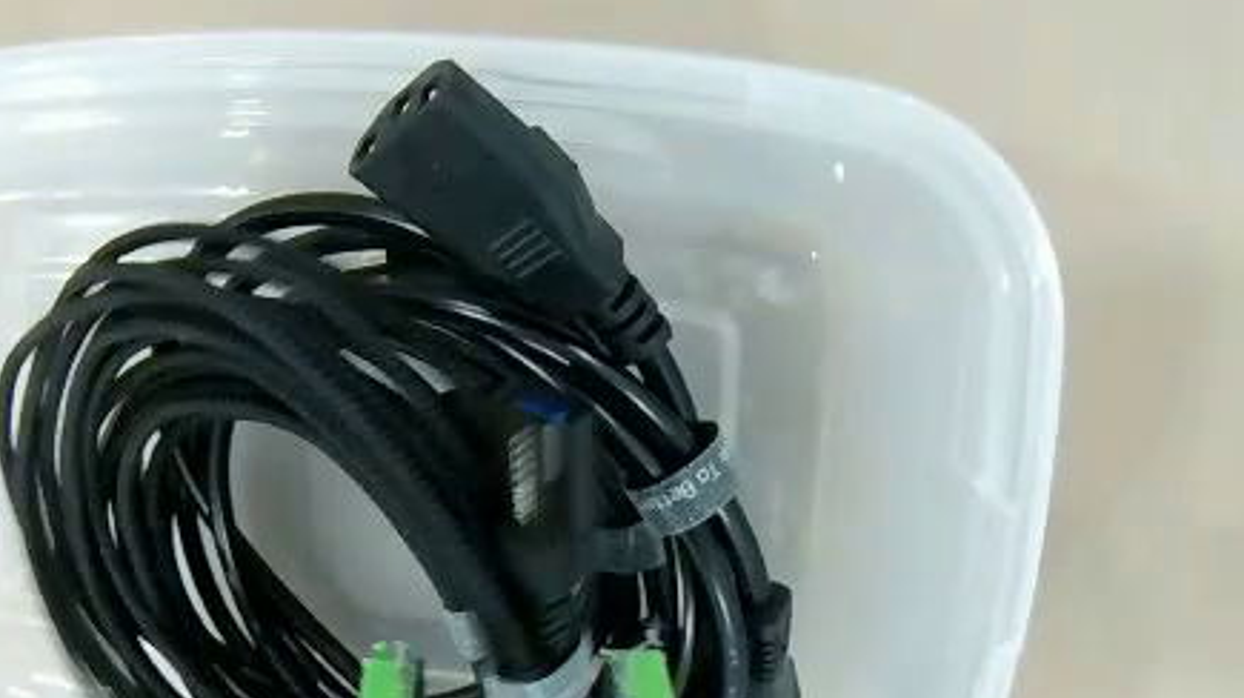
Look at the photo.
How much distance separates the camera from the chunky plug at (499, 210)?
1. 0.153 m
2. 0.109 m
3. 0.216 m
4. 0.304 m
1. 0.153 m
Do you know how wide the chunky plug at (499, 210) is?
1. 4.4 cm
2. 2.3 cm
2. 2.3 cm
